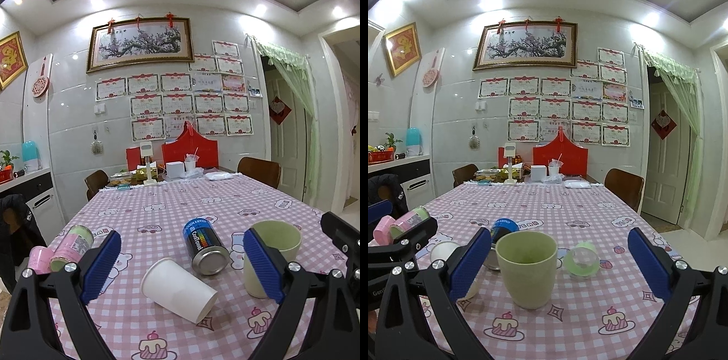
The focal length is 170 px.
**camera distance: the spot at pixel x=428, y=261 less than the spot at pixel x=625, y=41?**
Yes.

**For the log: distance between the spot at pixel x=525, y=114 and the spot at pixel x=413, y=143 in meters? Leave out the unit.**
1.16

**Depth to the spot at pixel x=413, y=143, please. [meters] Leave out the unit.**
1.27

